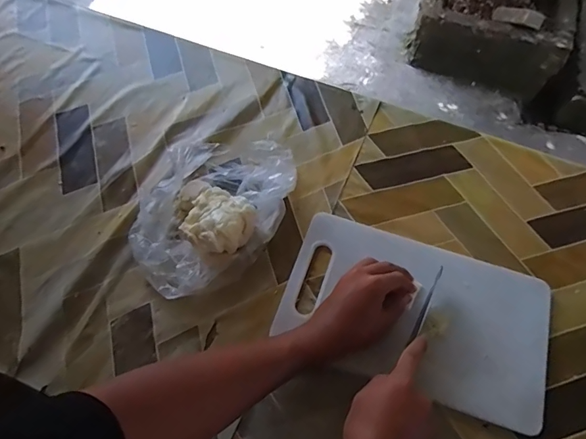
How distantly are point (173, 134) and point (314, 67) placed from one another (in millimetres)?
1639

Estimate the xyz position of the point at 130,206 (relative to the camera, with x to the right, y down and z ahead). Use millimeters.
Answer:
(-229, -17, 587)

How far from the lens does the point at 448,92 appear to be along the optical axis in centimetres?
211.0

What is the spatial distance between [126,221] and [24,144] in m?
0.230

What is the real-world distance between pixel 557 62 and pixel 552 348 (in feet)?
6.088

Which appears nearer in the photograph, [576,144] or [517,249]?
[517,249]

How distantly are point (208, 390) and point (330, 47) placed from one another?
212.0 centimetres

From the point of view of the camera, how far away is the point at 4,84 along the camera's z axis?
70.7cm

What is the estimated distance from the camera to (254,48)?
7.484 ft

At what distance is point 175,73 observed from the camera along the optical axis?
28.19 inches

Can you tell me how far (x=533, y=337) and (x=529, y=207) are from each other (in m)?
0.199

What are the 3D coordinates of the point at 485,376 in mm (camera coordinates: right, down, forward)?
(231, 189, 486)

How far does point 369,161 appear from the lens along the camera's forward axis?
641 millimetres

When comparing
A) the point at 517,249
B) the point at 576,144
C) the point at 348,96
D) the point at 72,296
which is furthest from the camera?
the point at 576,144

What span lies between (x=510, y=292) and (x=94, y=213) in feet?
1.881

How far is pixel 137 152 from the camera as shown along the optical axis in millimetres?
641

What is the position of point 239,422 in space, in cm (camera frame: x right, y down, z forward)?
(-6.1, 23.0, 45.6)

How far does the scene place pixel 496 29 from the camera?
6.411ft

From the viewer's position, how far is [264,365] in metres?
0.409

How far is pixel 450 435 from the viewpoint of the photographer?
0.458 meters

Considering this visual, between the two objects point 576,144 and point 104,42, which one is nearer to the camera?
point 104,42

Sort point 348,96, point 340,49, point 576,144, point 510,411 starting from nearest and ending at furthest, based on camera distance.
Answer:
point 510,411
point 348,96
point 576,144
point 340,49
